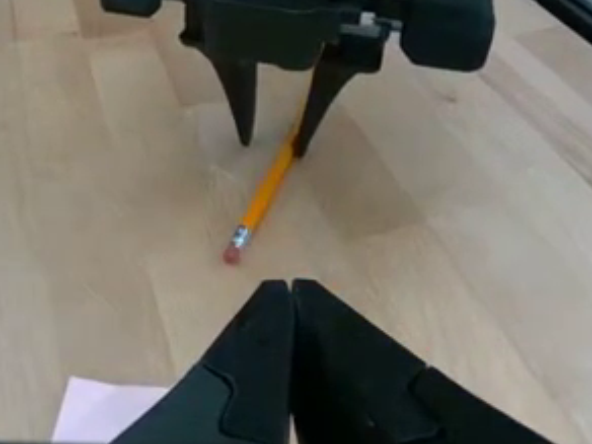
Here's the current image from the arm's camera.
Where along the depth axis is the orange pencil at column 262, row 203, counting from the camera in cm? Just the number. 33.8
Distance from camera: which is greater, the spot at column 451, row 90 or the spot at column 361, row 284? spot at column 451, row 90
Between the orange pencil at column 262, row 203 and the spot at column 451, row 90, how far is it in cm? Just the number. 15.8
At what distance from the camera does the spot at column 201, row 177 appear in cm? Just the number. 35.4
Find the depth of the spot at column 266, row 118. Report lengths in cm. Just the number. 39.0
